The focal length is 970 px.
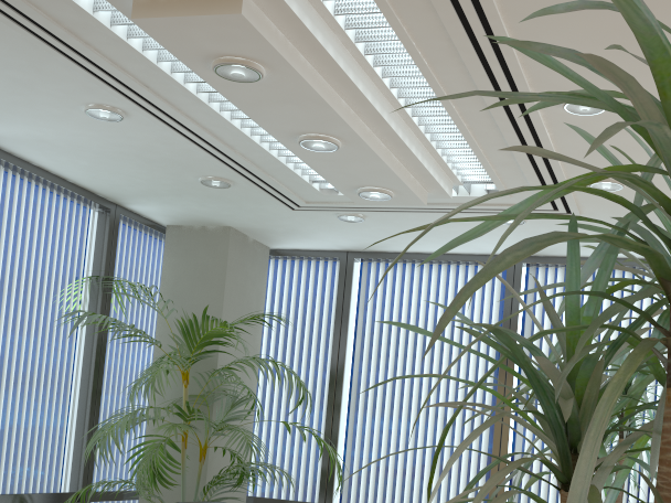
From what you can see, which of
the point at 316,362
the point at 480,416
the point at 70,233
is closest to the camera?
the point at 70,233

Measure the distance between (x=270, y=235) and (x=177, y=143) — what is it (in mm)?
2434

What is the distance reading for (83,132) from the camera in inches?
241

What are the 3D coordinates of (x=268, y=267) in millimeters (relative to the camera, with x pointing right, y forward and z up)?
(-617, 9212, -158)

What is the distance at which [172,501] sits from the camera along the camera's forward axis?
26.1 feet

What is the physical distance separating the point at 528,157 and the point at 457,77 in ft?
3.79

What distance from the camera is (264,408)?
29.3 ft

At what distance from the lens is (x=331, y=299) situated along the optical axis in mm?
8927

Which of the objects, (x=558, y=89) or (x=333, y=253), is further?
(x=333, y=253)

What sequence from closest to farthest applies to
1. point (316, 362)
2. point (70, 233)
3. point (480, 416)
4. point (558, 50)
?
point (558, 50), point (70, 233), point (480, 416), point (316, 362)

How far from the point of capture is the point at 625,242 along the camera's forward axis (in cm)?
107

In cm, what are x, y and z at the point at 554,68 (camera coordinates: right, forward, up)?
(26, 117, 21)

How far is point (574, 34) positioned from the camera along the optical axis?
405cm

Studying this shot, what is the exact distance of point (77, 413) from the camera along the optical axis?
756cm

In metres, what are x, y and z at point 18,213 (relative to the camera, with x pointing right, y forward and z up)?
(-2.19, 7.06, 0.24)

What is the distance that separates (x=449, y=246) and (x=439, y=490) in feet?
23.4

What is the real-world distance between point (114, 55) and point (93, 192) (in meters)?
2.91

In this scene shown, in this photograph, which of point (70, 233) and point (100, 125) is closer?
point (100, 125)

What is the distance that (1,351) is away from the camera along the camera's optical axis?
686cm

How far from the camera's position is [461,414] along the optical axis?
8212mm

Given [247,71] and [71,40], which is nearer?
[247,71]

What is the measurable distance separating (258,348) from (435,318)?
161 cm

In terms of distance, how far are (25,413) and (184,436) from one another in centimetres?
116
